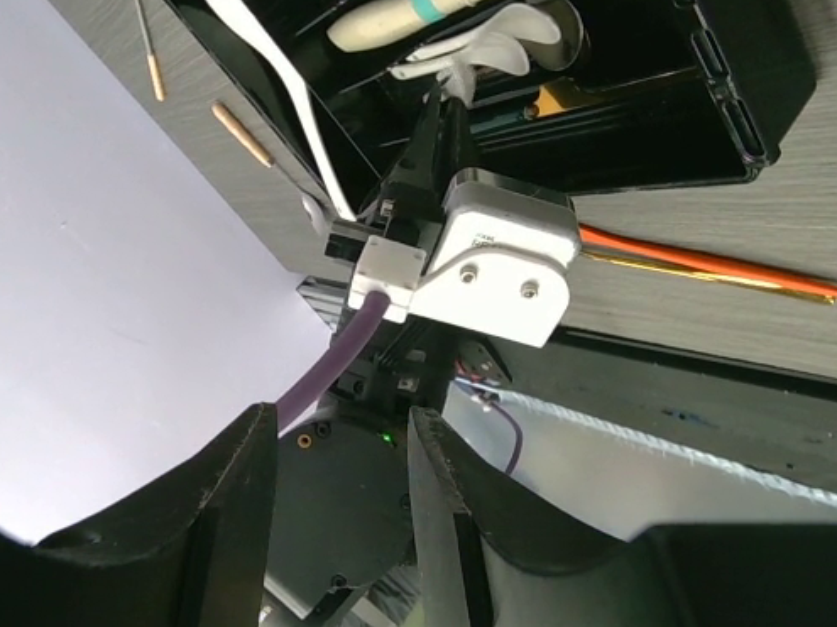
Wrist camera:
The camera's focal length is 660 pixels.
[request] Are the gripper fingertips closer than 40 centimetres to the orange chopstick? True or false?
[reply] True.
